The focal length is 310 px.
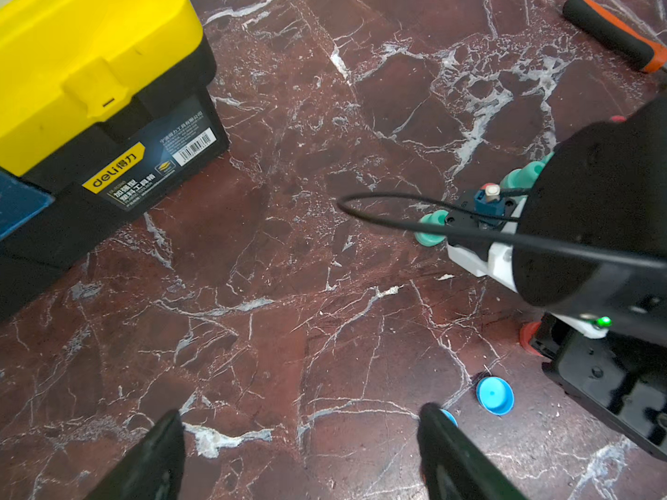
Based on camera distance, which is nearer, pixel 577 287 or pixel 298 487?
pixel 577 287

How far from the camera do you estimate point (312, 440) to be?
0.265 metres

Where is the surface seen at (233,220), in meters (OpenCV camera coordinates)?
(-0.102, -0.028, 0.306)

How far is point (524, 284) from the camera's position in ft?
0.426

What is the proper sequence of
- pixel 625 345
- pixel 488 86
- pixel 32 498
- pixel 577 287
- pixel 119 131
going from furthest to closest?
pixel 488 86 > pixel 32 498 > pixel 119 131 > pixel 625 345 > pixel 577 287

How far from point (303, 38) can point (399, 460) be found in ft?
1.351

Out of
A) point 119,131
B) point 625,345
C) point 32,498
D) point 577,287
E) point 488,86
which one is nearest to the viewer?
point 577,287

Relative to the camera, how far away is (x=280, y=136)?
329 mm

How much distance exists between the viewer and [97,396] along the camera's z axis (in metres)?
0.264

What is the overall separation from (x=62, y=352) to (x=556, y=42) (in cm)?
59.1

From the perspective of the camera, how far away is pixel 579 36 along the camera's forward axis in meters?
0.368

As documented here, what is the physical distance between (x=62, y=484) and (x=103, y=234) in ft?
0.673

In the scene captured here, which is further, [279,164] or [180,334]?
[279,164]

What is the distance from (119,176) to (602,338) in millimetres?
337

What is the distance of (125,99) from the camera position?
0.181 metres

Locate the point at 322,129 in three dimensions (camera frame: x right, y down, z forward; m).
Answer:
(-0.014, -0.121, 0.332)

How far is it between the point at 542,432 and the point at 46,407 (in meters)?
0.428

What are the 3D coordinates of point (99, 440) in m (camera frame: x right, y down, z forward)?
(-0.205, 0.156, 0.256)

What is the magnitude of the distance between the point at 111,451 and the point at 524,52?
55.1 cm

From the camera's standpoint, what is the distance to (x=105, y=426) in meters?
0.259

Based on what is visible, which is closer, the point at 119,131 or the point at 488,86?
the point at 119,131

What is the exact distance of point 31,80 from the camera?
152mm

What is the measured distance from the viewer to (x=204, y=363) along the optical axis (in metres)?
0.275
